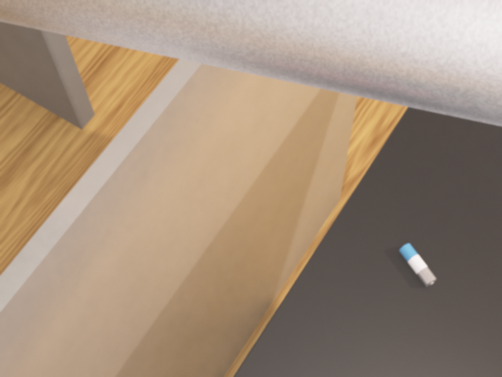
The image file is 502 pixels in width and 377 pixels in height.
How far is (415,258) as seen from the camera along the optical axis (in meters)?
0.86

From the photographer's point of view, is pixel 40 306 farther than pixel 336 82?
Yes

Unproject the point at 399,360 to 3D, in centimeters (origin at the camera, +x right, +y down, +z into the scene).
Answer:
(15.7, 18.1, 82.3)

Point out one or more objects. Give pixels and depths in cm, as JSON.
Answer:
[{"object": "battery", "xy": [417, 265], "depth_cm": 85.7}]

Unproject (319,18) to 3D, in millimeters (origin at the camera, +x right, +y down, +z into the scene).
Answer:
(24, -58, 267)

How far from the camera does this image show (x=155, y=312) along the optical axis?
0.95 metres

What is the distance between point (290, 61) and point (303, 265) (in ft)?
4.52

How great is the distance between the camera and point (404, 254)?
867 millimetres

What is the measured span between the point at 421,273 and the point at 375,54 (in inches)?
24.47

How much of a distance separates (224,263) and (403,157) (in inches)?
12.78

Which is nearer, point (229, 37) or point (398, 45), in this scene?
point (398, 45)

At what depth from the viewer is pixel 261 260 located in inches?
52.13

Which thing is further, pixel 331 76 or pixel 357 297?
pixel 357 297

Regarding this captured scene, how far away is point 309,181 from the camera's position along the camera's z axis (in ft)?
4.44

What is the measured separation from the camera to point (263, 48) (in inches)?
11.15

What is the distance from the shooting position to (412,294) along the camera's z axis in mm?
856

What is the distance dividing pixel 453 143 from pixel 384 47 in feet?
2.33

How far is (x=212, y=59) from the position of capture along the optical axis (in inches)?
11.95
